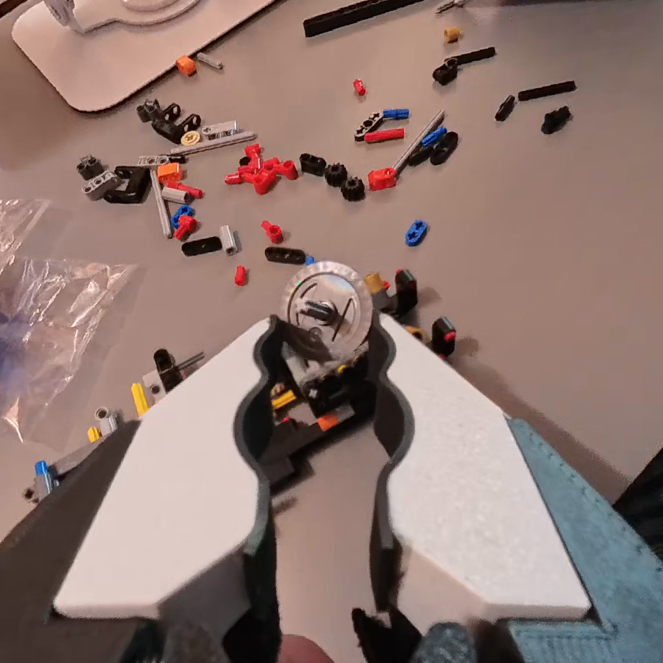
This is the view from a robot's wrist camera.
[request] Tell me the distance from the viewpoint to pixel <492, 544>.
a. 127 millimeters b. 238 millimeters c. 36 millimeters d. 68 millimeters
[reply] d
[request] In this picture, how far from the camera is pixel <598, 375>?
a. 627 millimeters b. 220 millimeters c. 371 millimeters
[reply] b
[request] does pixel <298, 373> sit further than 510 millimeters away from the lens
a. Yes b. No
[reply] b
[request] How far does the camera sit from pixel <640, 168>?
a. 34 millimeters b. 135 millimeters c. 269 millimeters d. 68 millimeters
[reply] c
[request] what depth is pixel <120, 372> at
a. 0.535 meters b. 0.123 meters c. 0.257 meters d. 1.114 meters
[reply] c
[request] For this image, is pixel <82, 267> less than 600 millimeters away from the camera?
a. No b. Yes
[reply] b
